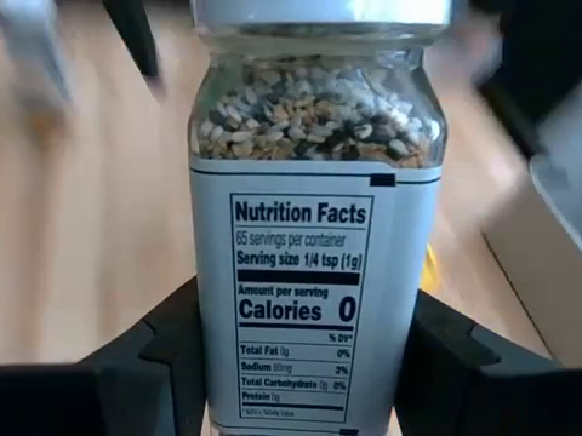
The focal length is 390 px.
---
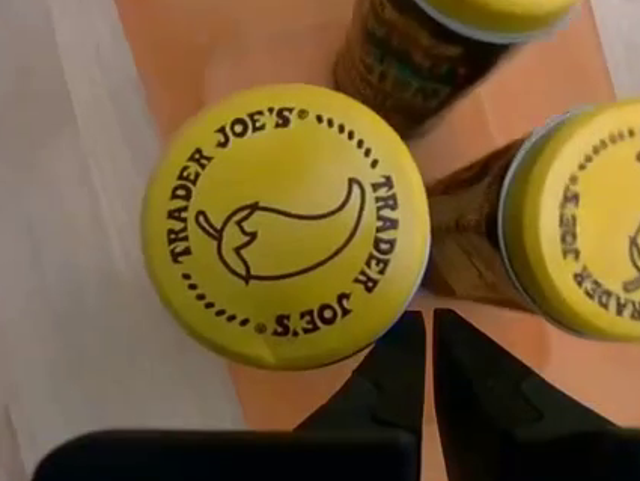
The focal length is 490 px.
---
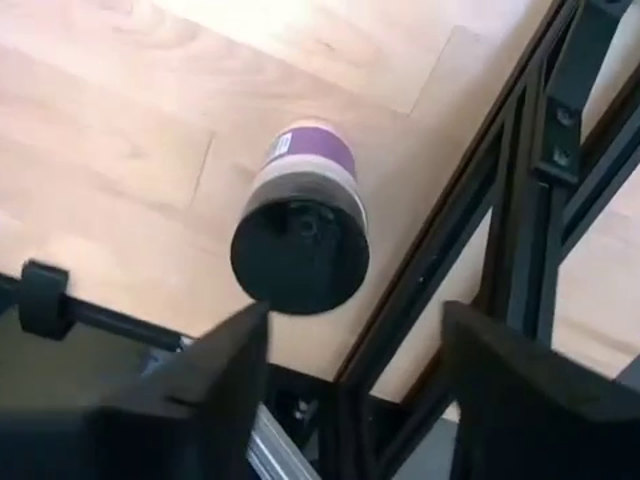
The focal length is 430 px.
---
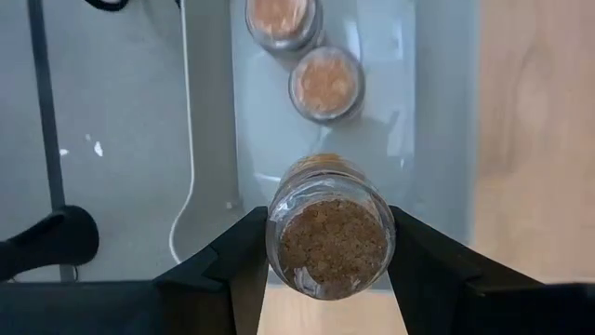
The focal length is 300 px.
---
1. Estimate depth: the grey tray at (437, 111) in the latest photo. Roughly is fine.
Maybe 19 cm.
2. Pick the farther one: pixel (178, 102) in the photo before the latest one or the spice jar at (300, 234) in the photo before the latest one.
Pixel (178, 102) in the photo before the latest one is deeper.
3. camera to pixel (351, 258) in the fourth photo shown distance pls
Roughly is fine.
8 cm from the camera.
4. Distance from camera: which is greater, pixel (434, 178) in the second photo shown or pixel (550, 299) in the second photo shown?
Pixel (434, 178) in the second photo shown, by depth.
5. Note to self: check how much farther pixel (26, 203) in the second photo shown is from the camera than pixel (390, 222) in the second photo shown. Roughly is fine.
About 11 cm further away.
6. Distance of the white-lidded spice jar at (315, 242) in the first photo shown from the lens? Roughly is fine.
Close to 7 cm.
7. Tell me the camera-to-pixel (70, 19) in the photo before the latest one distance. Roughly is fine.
Roughly 21 cm from the viewpoint.
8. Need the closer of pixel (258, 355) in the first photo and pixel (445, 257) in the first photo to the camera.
Pixel (258, 355) in the first photo is nearer.
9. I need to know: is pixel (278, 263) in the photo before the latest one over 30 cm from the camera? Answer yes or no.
No.
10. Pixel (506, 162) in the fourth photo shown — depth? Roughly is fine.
Depth: 19 cm.
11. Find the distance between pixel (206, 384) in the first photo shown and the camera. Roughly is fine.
It's roughly 8 cm from the lens.
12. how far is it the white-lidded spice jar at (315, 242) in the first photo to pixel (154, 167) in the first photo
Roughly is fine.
They're about 32 cm apart.
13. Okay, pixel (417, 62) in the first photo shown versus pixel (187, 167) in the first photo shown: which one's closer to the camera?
Should be pixel (417, 62) in the first photo shown.
